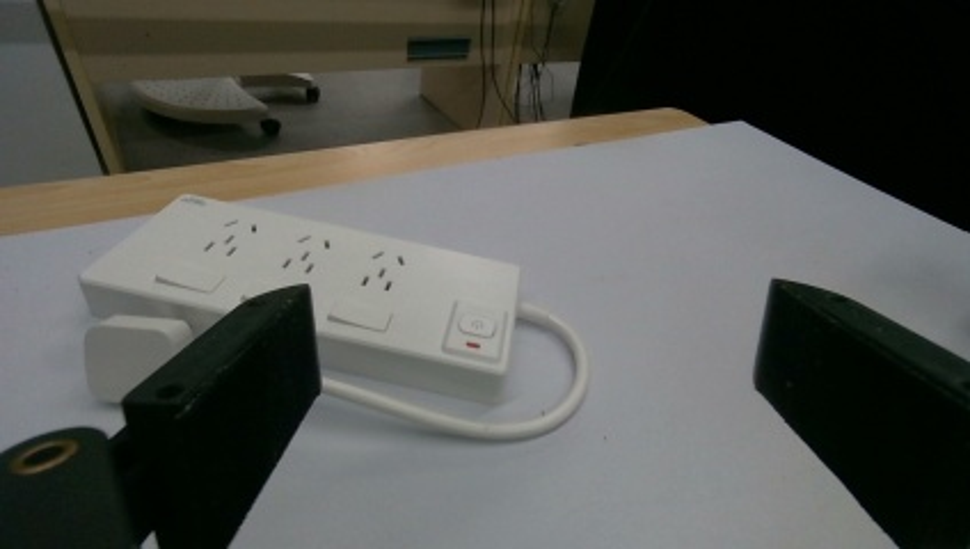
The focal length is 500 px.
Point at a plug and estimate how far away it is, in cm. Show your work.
Pixel: (131, 348)
Opposite edges: (88, 378), (159, 318)
Span in the image = √((159 − 88)² + (378 − 318)²) = 93 px
Real span ≈ 3.7 cm
Distance = focal length × real span / span in the image = 500 × 3.7 / 93 = 19.9 cm
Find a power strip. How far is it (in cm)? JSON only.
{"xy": [337, 280], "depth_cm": 26.5}
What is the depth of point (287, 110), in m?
1.847
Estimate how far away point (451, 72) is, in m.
1.892
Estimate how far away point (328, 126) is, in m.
1.801
